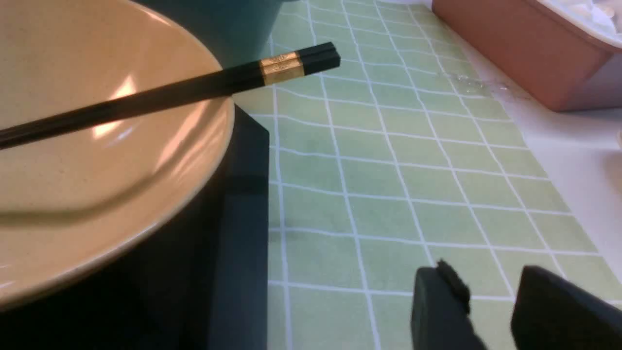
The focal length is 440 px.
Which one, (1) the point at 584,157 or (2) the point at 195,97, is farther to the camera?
(1) the point at 584,157

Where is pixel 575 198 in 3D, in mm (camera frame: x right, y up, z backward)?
(202, -12, -349)

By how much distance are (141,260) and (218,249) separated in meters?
0.041

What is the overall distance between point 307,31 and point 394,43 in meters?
0.099

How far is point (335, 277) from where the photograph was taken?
0.822ft

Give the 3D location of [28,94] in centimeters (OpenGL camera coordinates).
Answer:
(-16.0, 4.9, -24.3)

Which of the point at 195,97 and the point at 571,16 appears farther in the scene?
the point at 571,16

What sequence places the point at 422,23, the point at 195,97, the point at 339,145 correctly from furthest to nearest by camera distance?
1. the point at 422,23
2. the point at 339,145
3. the point at 195,97

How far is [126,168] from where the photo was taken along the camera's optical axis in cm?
23.6

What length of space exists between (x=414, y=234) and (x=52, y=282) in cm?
21.1

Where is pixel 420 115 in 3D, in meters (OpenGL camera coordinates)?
(0.090, 0.061, -0.395)

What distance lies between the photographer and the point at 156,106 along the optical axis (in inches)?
8.00

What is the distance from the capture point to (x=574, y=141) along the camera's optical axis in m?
0.413

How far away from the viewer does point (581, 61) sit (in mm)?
406

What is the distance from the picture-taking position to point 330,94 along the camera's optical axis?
0.390 m

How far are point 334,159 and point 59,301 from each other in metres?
0.193

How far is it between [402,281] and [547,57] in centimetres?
30.8

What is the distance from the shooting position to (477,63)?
0.496 metres

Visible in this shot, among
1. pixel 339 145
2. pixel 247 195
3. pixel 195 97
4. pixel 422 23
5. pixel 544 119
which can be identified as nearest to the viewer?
pixel 195 97

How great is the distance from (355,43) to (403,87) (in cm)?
8.6

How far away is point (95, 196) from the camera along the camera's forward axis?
0.235 meters

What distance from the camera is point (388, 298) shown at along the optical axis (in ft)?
0.808

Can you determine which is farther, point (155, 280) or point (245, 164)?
point (245, 164)
